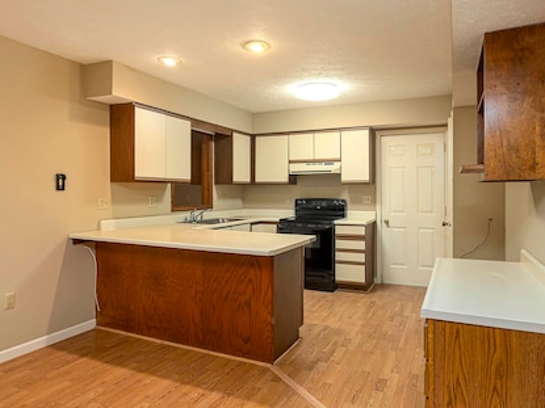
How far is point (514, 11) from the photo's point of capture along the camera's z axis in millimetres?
1693

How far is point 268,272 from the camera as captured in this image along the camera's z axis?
8.78 ft

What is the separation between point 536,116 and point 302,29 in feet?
5.03

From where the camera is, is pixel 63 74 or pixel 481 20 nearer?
pixel 481 20

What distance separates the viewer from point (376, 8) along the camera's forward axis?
226 centimetres

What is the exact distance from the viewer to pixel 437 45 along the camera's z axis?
2814 millimetres

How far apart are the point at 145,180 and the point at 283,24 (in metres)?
1.95

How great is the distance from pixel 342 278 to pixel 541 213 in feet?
9.45

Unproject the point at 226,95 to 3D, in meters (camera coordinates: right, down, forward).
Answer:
(-0.51, -1.24, 4.39)

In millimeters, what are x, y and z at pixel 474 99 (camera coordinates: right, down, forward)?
(1733, -898, 3211)

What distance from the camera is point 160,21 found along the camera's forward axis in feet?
8.21

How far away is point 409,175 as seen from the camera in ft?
15.7

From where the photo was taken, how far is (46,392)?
2412 mm

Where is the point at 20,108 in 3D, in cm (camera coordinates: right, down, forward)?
(-187, -71, 295)

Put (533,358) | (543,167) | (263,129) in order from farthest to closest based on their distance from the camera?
(263,129), (543,167), (533,358)

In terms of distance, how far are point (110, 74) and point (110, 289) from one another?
1.84m

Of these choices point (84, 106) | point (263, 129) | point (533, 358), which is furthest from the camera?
point (263, 129)

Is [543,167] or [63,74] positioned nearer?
[543,167]

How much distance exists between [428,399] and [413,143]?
148 inches

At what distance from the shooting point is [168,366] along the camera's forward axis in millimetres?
2740

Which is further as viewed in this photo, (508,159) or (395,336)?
(395,336)

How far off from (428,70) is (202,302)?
2776 mm

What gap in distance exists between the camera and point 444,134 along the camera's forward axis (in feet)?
15.0
